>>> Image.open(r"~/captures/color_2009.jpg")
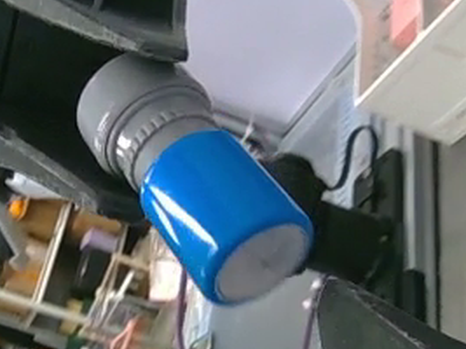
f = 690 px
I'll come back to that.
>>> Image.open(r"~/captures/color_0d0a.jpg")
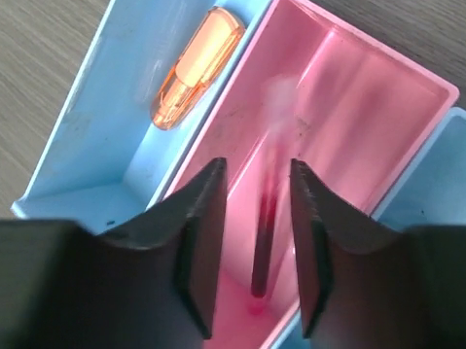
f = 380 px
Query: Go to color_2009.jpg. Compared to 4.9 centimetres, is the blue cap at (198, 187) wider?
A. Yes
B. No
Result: B.
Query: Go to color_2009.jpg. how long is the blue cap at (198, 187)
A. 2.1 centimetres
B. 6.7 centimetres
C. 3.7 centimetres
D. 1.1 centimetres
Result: C.
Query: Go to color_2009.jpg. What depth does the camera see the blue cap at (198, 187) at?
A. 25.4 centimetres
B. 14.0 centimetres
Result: B.
